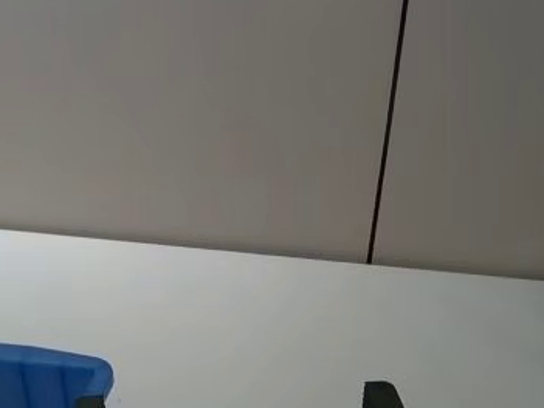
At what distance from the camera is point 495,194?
0.543 metres

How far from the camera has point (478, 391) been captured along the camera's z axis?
43.3 cm

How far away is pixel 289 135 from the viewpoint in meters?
0.543

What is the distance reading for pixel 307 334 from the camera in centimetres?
47.8

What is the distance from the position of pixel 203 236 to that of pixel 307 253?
102 millimetres

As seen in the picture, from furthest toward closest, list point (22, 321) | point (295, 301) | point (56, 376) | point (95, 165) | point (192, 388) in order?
1. point (95, 165)
2. point (295, 301)
3. point (22, 321)
4. point (192, 388)
5. point (56, 376)

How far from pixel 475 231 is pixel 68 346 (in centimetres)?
36.3

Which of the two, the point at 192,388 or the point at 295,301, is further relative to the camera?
the point at 295,301

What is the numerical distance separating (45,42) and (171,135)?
5.29 inches

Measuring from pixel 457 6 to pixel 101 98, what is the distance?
0.302 m

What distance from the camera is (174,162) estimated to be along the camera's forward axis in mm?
563

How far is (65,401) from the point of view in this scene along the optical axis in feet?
1.063

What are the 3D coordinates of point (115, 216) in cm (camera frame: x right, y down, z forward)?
(-15.4, 1.2, 59.2)

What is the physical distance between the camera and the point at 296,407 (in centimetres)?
40.6

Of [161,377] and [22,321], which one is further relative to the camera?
[22,321]

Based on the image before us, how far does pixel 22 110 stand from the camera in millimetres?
553

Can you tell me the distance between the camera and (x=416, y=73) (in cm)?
50.9

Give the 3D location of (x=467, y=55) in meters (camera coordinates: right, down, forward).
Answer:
(0.151, -0.115, 0.498)

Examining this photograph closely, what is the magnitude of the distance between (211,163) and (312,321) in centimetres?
17.2

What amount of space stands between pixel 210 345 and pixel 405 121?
0.245m

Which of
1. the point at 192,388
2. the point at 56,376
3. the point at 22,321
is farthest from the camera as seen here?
the point at 22,321

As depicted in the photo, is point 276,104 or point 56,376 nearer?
point 56,376

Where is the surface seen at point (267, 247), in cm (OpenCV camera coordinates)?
(-0.5, 4.2, 59.0)
